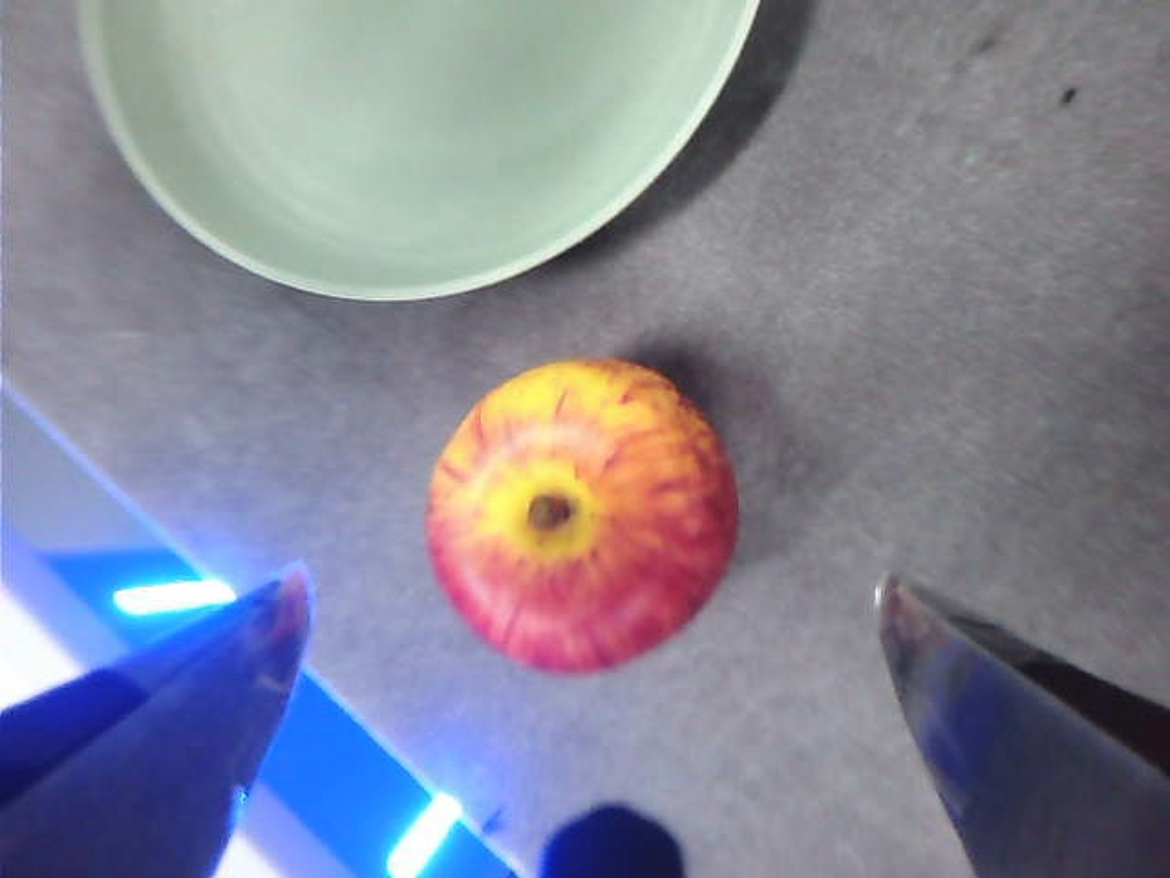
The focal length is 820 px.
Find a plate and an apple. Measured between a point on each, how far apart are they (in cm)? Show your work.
Plate: pixel (372, 147), depth ≈ 24.9 cm
Apple: pixel (582, 511), depth ≈ 17.1 cm
Difference in the image plane ≈ 12.1 cm
Depth difference = 24.9 − 17.1 = 7.8 cm
Total distance = √(difference in the image plane² + depth difference²) = √(12.1² + 7.8²) = 14.4 cm
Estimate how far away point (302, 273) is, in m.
0.229
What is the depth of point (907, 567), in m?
0.217
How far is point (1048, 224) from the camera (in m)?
0.212
